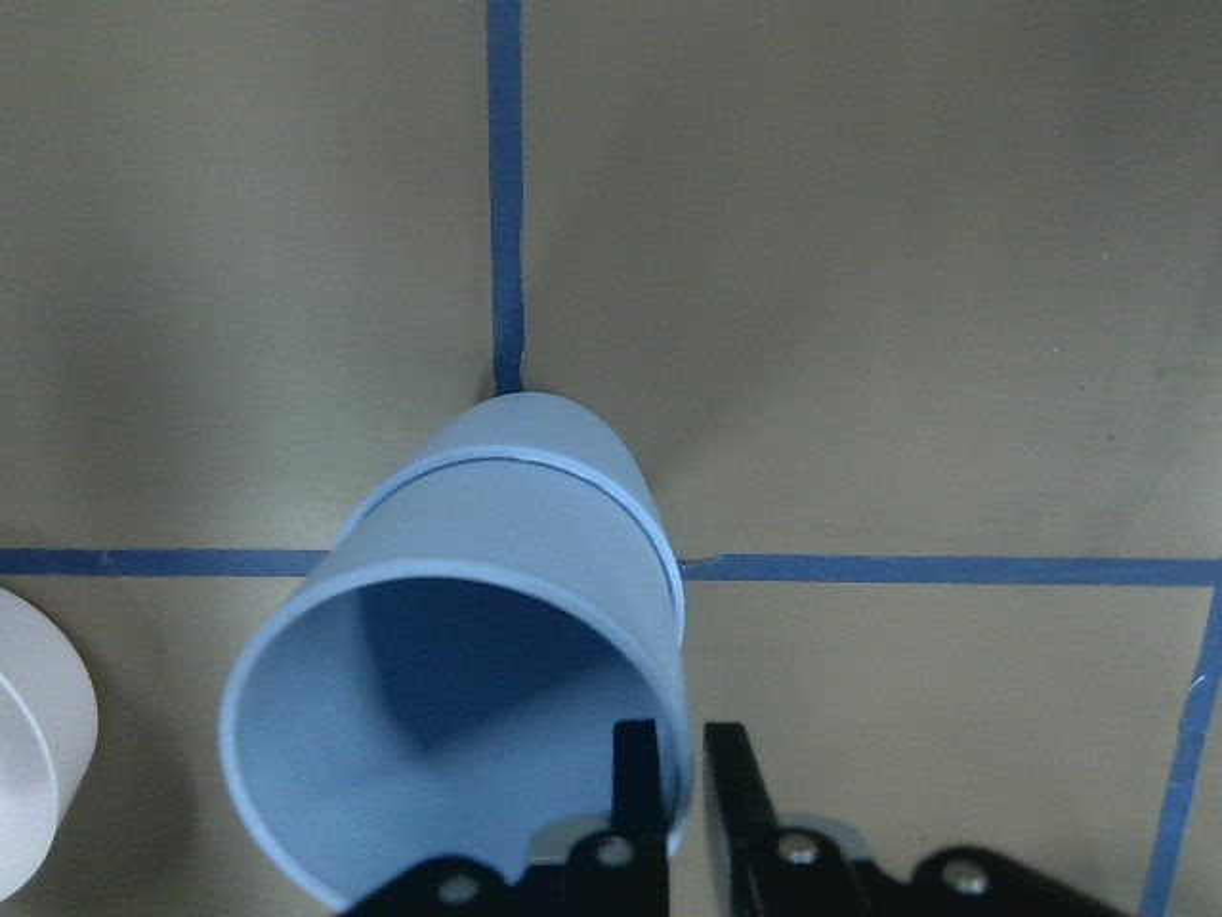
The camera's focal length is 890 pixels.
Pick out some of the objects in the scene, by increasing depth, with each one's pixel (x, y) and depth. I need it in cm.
blue tape: [501, 291]; 27.4 cm
white cup: [48, 705]; 28.1 cm
blue tape: [724, 568]; 29.9 cm
blue tape: [14, 562]; 30.4 cm
blue tape: [1198, 711]; 31.4 cm

